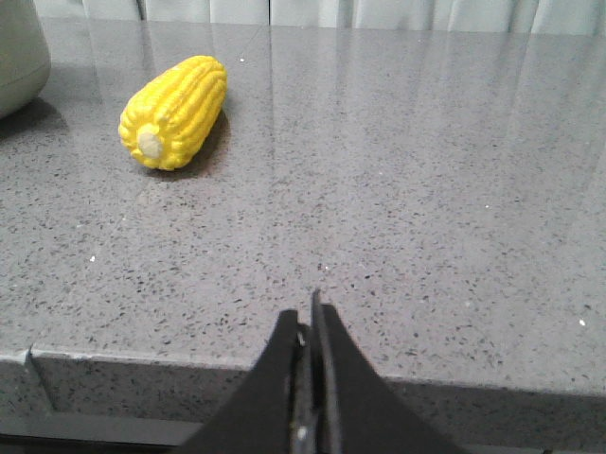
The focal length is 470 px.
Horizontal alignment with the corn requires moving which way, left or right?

left

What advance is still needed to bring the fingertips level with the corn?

0.182 metres

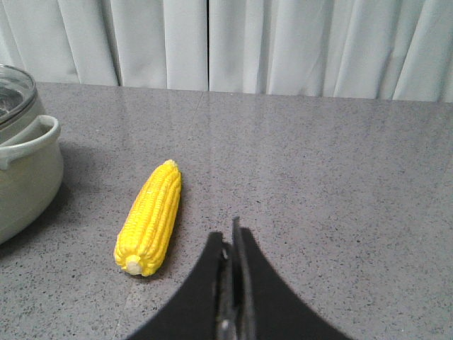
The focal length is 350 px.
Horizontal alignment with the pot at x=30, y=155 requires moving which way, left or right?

left

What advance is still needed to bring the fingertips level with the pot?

0.237 metres

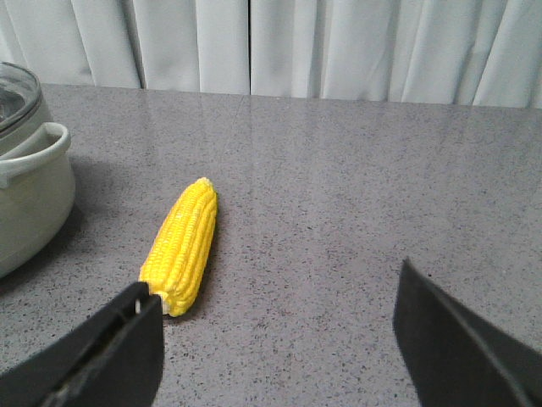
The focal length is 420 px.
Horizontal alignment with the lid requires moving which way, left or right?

left

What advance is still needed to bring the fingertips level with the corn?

0.191 metres

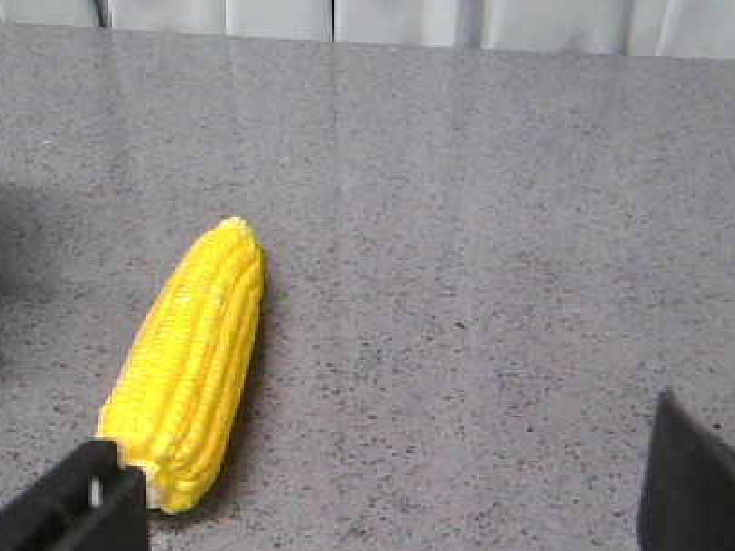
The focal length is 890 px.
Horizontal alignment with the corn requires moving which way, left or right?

left

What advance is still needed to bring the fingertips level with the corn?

0.191 metres

